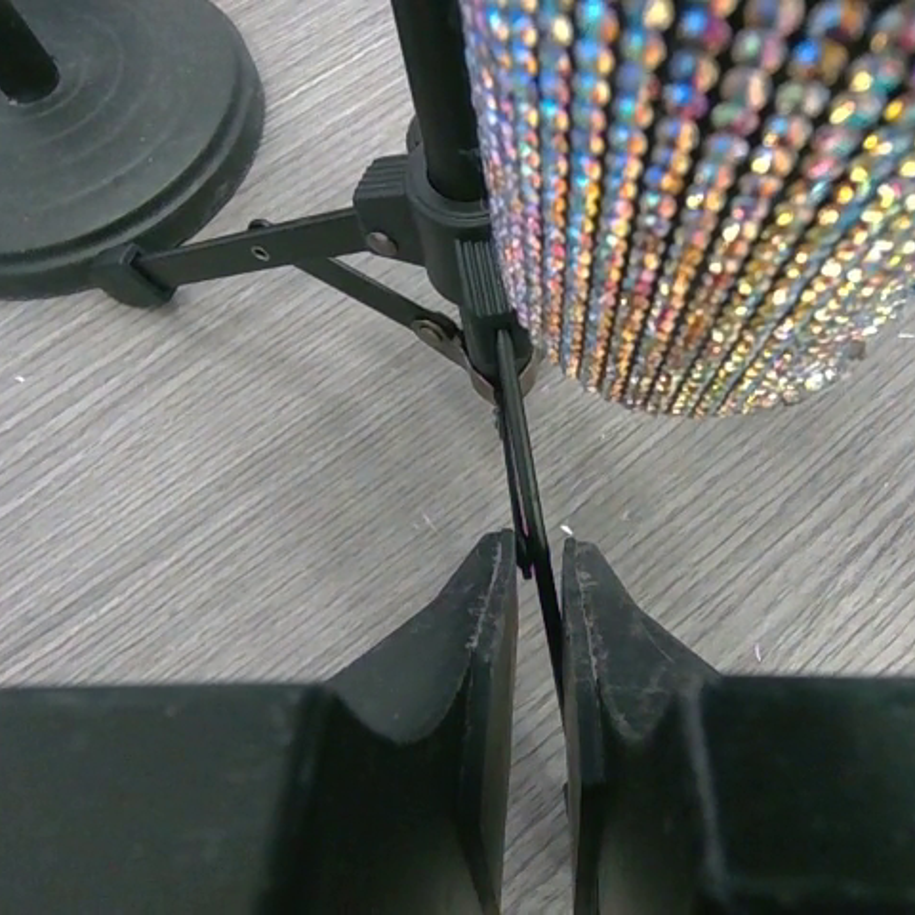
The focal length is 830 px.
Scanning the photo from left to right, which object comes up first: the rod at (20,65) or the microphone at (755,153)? the rod
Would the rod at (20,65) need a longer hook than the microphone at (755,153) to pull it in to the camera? yes
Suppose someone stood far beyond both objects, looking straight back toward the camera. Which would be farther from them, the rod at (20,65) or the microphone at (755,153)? the microphone
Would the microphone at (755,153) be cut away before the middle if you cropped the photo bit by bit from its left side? no
